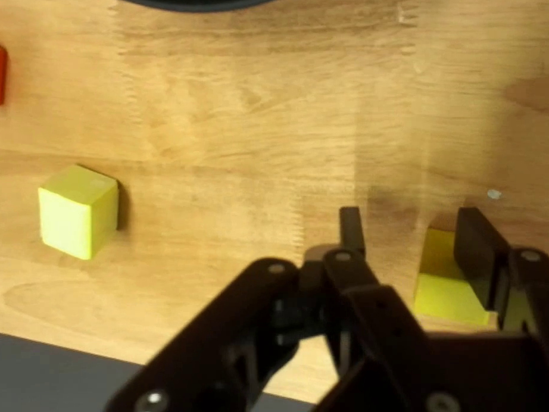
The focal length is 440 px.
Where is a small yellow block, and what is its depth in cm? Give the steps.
Position in the image: (80, 192)
Opposite edges: (78, 165), (78, 257)
Size in pixels = 257 - 165 = 92 px
Physical size ~ 4.8 cm
Distance from the camera = focal length * physical size / size in pixels = 440 * 4.8 / 92 = 23.0 cm
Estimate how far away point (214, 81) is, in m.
0.19
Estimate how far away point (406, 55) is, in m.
0.17
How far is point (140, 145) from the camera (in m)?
0.22
